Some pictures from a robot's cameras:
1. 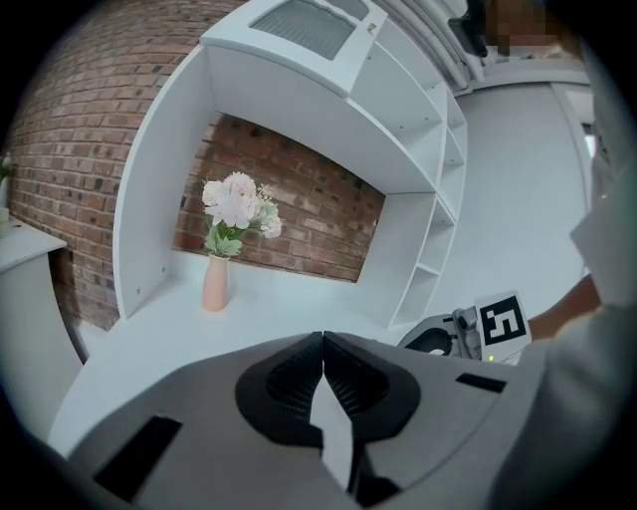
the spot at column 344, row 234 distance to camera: 26.3 in
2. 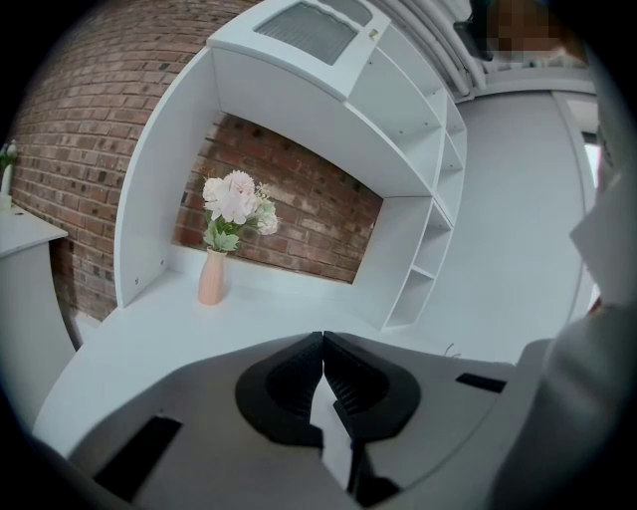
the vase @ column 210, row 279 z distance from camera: 11.4 in
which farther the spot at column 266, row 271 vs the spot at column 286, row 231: the spot at column 286, row 231
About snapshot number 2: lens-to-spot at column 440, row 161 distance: 16.2 in
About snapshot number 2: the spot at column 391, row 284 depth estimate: 19.8 in
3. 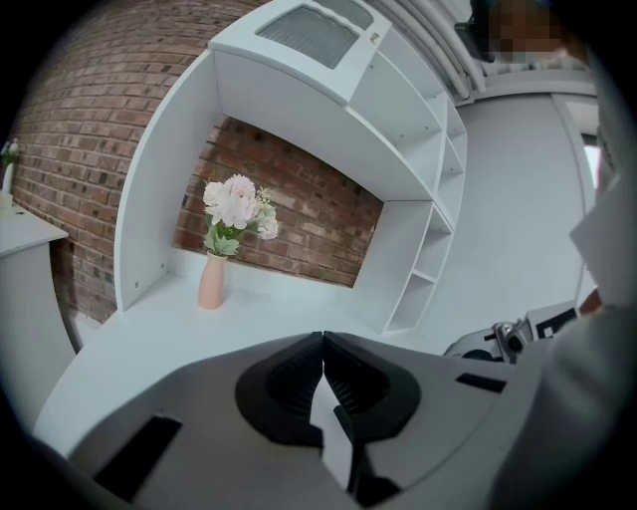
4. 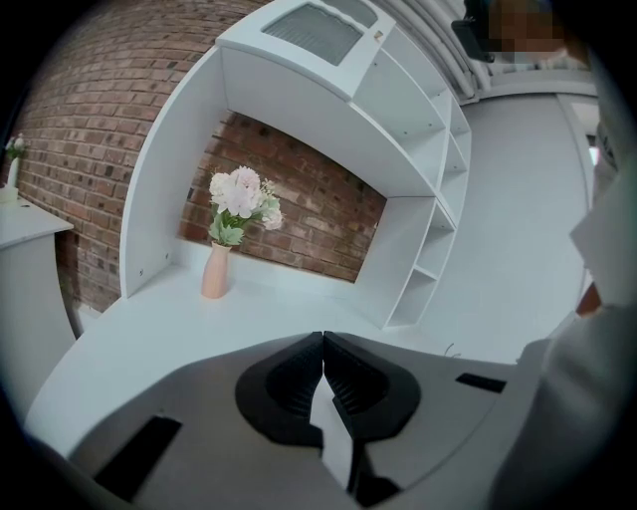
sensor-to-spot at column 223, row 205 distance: 8.5 in
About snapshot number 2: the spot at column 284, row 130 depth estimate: 14.6 in
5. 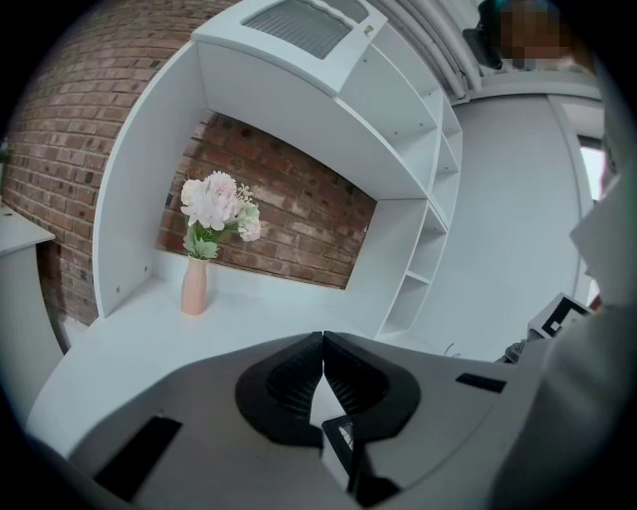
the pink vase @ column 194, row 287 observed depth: 10.1 in
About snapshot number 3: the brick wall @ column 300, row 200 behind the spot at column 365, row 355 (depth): 18.7 in
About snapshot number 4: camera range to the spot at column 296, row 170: 20.2 in
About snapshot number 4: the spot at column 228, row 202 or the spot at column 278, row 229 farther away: the spot at column 278, row 229
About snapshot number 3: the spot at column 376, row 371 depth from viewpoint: 2.3 in
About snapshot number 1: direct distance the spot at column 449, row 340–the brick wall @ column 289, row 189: 23.1 in
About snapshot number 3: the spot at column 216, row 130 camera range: 13.9 in
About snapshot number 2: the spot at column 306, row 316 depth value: 16.9 in
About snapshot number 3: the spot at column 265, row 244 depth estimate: 21.0 in
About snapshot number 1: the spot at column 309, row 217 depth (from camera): 22.5 in
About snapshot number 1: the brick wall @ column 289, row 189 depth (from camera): 20.0 in
